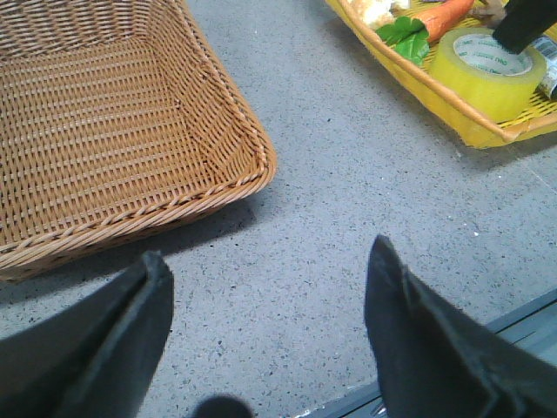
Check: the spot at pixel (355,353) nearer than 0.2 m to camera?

nope

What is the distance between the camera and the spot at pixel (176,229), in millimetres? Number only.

347

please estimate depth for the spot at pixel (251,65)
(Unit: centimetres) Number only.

51.1

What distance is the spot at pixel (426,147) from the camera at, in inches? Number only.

17.1

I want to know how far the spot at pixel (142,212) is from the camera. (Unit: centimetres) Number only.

27.6

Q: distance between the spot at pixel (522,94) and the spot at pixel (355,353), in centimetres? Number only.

31.5

